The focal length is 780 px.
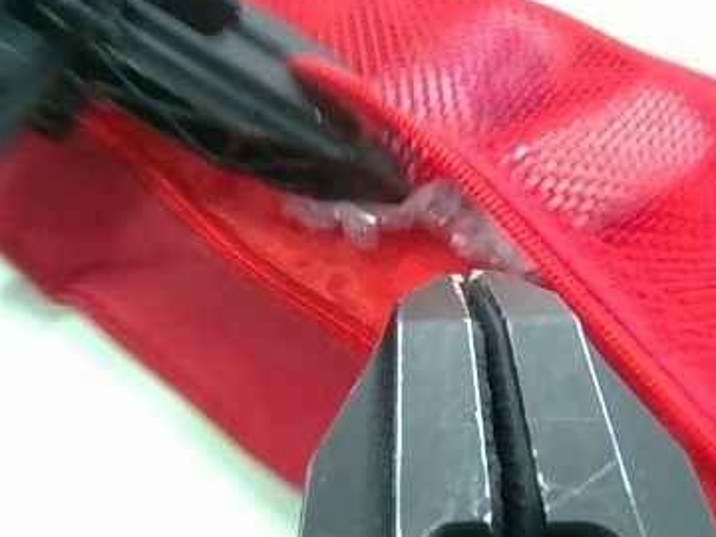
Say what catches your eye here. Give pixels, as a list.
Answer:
- crinkly clear plastic packet (414, 213)

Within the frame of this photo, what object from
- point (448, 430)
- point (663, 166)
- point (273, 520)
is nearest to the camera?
point (448, 430)

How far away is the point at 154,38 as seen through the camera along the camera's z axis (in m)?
0.149

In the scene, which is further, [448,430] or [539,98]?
[539,98]

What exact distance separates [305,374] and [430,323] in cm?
8.1

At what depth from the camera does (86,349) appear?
15.5cm

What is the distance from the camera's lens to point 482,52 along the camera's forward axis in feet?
0.624

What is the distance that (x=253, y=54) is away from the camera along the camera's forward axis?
15.3 centimetres

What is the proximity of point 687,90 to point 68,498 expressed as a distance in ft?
0.576

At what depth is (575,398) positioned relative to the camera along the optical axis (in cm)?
6.6

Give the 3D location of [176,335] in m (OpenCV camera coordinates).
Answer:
(-0.036, 0.013, 0.156)

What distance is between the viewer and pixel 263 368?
0.153 meters

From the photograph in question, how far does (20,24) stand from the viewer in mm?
144

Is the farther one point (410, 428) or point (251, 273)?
point (251, 273)

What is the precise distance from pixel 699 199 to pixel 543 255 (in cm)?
6.9

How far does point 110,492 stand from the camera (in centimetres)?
13.9

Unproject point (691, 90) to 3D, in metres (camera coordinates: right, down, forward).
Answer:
(0.089, -0.047, 0.203)
